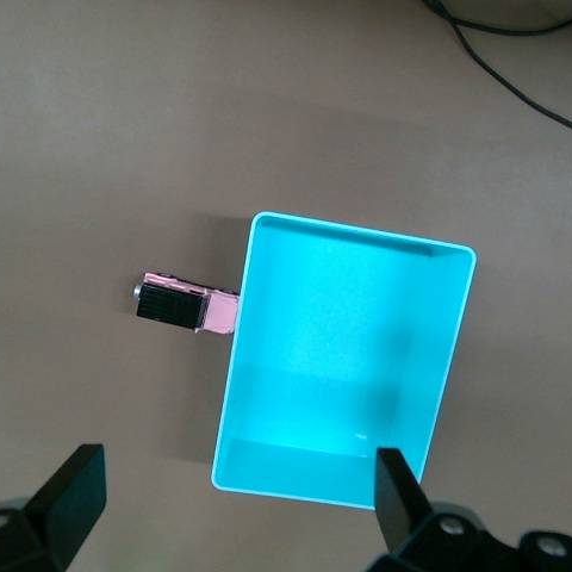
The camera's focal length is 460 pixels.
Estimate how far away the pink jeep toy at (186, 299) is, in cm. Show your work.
Real span: about 5.4 cm
Opposite edges: (179, 326), (191, 282)
Span in pixels = sqrt((191 - 179)^2 + (326 - 282)^2) = 46 px
Depth = focal length * real span / span in pixels = 460 * 5.4 / 46 = 54.0 cm
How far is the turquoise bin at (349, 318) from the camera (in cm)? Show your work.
Real span: about 33.0 cm
Opposite edges: (320, 502), (365, 229)
Span in pixels = sqrt((365 - 320)^2 + (502 - 229)^2) = 277 px
Depth = focal length * real span / span in pixels = 460 * 33.0 / 277 = 54.8 cm
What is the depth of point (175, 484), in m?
0.637
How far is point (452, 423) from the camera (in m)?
0.633
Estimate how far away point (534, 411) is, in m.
0.635
